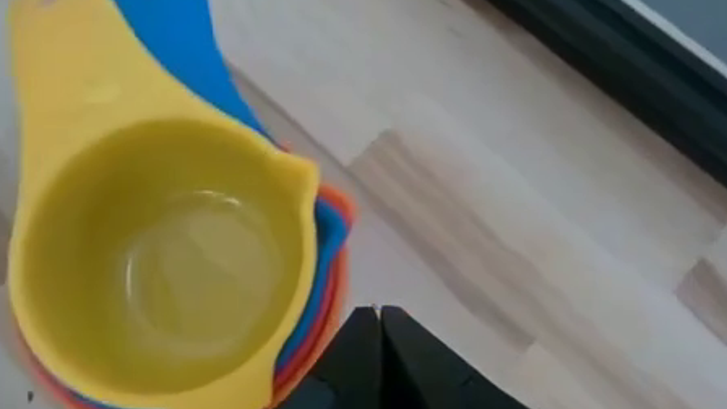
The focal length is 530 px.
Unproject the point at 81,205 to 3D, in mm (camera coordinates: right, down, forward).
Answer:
(-73, 0, 130)

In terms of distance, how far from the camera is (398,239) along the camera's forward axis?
19.2cm

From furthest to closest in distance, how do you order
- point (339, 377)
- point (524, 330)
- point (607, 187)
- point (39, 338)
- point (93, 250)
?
point (607, 187)
point (524, 330)
point (93, 250)
point (39, 338)
point (339, 377)

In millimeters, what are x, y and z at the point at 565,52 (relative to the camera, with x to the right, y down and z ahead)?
(79, -60, 219)

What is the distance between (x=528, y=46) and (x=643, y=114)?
51 mm

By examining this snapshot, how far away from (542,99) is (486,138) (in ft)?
0.095

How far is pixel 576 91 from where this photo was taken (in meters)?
0.217

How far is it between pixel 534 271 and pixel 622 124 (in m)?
0.071

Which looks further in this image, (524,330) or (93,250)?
(524,330)

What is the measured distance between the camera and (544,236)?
0.197 m

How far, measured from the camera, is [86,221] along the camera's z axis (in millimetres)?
131

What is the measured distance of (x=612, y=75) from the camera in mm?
212

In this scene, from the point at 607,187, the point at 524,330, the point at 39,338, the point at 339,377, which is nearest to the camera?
the point at 339,377

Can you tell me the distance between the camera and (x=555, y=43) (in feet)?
0.718

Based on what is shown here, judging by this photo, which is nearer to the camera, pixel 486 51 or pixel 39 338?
pixel 39 338

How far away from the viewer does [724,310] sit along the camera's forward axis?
0.639ft

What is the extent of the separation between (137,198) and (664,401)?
0.183 metres

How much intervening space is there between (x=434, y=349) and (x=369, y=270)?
105mm

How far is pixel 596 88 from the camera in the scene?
0.219 metres

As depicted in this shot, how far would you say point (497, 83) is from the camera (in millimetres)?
216

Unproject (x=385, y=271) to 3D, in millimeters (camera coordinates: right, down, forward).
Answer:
(7, 24, 188)
